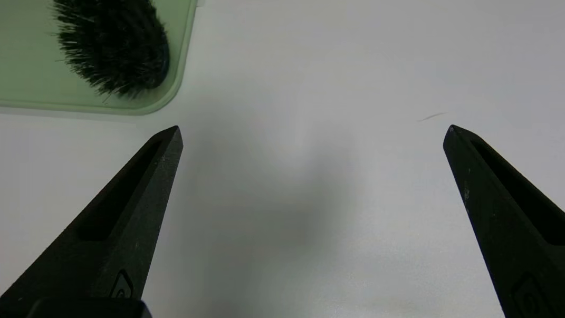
What is the distance between the camera and the spot at pixel 36,48? No need to be exact. 11 inches.
camera to the spot at pixel 392,170 distance pls
No need to be exact. 10 inches.
I want to know how far the spot at pixel 408,220 is from the camera. No need to be exact. 10 inches.
